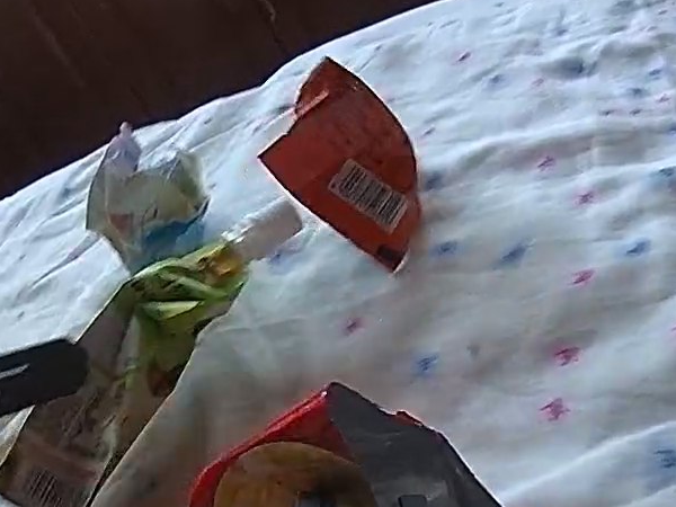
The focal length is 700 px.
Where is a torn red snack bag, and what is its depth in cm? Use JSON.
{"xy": [347, 162], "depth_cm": 24.4}
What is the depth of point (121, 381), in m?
0.24
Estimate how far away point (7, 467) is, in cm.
21.7
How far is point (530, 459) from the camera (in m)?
0.17
